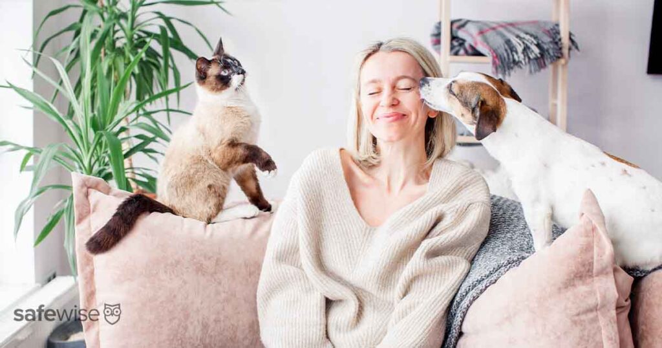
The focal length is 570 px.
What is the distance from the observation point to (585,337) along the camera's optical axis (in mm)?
1061

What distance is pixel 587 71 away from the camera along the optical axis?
2.60 m

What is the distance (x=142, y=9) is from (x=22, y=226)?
38.4 inches

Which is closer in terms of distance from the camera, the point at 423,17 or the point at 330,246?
the point at 330,246

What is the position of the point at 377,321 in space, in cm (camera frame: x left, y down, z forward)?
(-11, 35, 136)

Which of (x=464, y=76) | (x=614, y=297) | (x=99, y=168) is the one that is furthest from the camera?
(x=99, y=168)

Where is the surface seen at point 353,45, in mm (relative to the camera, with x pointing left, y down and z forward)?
(-99, -552, 2469)

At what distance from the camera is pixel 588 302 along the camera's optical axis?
1.07m

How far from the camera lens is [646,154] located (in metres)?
2.65

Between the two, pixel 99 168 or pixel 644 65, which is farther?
pixel 644 65

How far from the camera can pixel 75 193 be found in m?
1.45

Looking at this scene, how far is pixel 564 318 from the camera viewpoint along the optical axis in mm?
1071

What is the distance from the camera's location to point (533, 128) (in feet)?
4.21

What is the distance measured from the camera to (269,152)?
2488 mm

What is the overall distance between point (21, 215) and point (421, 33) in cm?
170

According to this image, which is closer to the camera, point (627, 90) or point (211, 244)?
point (211, 244)

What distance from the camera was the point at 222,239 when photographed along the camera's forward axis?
1455 millimetres

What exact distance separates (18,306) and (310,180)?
1182 millimetres

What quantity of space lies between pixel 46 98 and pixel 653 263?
2.06 metres

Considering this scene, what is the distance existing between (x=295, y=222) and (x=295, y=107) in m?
1.13

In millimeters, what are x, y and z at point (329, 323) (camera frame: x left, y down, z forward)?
(4, 357, 1374)

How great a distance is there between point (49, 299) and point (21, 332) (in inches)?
8.4

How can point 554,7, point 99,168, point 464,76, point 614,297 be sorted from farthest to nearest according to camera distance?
point 554,7
point 99,168
point 464,76
point 614,297
